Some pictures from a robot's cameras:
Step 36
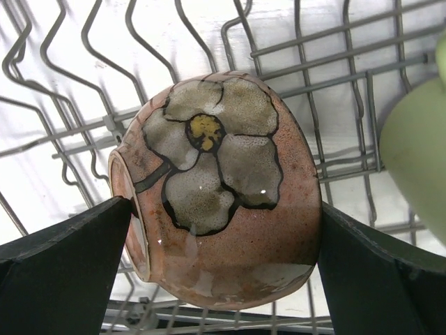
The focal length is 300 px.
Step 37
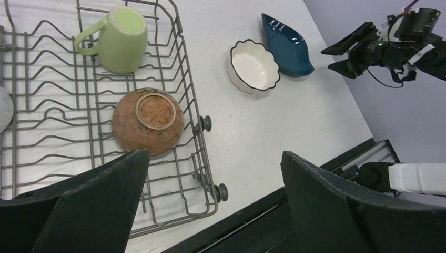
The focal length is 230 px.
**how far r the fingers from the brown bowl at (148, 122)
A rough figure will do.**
25 cm

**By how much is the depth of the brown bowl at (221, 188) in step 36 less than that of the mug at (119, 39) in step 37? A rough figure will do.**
26 cm

